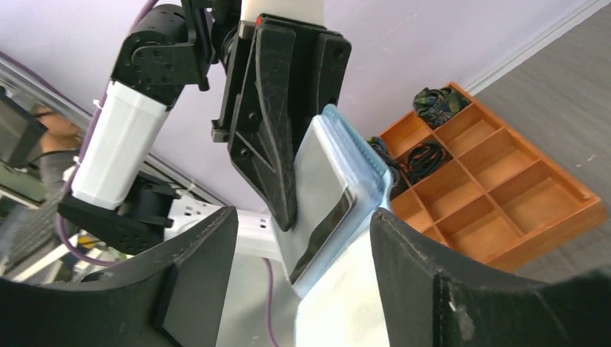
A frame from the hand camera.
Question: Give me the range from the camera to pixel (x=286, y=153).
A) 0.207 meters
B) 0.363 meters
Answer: A

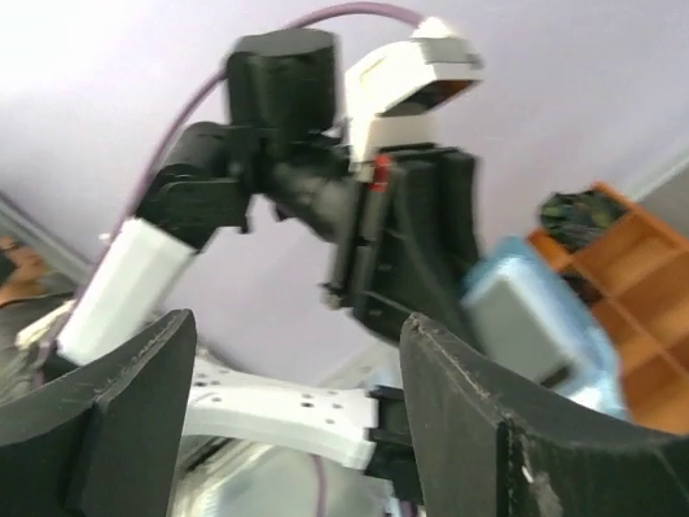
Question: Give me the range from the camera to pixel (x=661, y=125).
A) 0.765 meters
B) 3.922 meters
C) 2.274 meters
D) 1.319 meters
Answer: A

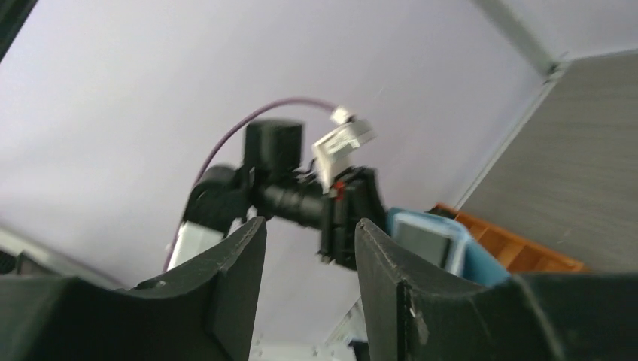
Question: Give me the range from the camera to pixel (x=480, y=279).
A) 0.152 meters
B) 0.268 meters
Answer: B

